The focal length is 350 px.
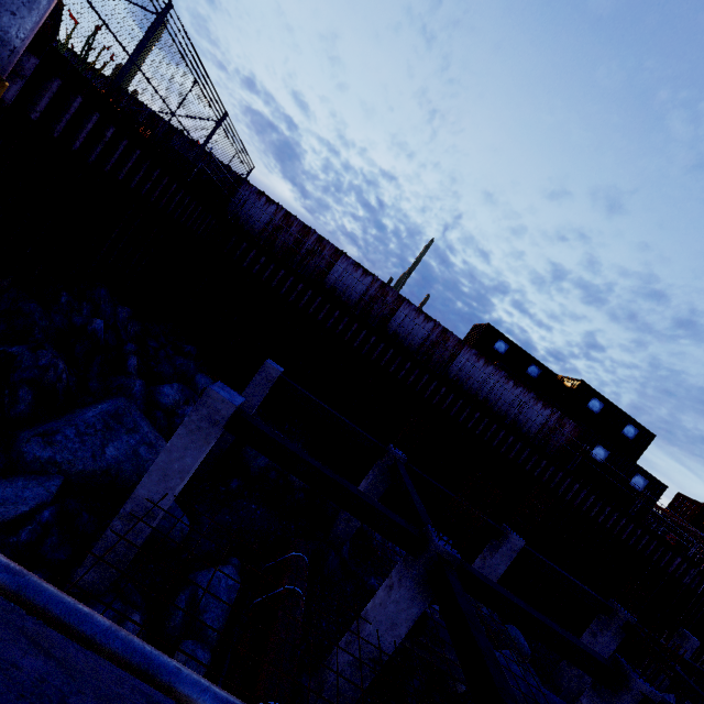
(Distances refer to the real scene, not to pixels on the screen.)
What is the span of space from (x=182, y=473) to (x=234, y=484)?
224 inches

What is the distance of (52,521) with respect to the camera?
21.9 ft

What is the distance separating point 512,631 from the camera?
12992mm

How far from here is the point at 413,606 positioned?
6566 mm

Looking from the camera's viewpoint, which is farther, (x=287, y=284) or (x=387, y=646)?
(x=287, y=284)

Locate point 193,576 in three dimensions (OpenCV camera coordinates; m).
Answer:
(-3.64, 5.16, 8.07)

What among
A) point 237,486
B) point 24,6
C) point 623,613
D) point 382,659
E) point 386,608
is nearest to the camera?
point 24,6

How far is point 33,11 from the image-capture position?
2.61ft

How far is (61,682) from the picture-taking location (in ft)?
2.43

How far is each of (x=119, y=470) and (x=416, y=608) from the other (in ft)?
24.7

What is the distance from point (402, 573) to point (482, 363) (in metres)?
13.8

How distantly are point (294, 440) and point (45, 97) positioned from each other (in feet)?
41.5

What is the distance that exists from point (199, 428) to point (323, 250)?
44.4ft

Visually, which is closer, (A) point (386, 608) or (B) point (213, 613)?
(A) point (386, 608)

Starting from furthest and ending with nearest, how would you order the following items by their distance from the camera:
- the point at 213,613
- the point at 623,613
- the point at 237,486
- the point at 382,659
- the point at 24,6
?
the point at 623,613
the point at 237,486
the point at 213,613
the point at 382,659
the point at 24,6

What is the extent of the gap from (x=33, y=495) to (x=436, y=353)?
52.8 ft

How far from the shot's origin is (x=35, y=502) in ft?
21.2

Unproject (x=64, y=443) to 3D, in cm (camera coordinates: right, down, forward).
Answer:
(-635, 203, 777)

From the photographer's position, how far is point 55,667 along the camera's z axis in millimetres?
756

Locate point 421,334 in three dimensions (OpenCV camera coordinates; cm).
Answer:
(366, -89, 1847)

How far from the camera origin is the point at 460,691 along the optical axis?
9.68 metres

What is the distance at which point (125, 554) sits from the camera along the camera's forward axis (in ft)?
20.6

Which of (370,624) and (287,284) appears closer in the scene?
(370,624)
